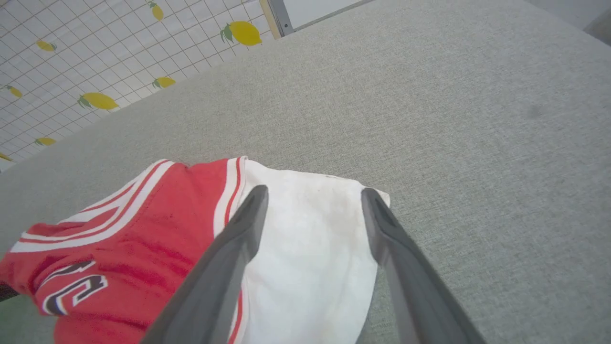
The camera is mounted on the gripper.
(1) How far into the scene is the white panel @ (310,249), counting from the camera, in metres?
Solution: About 0.156 metres.
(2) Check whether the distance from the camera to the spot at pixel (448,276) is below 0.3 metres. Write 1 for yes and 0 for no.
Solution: 1
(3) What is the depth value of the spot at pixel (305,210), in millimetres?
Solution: Approximately 169 millimetres.
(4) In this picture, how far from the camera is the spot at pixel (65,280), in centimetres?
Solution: That's 14.5 centimetres.
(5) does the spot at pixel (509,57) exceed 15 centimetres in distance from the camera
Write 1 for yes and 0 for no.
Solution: 1
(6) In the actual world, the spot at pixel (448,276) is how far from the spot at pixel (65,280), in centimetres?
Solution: I'd say 23.7 centimetres.
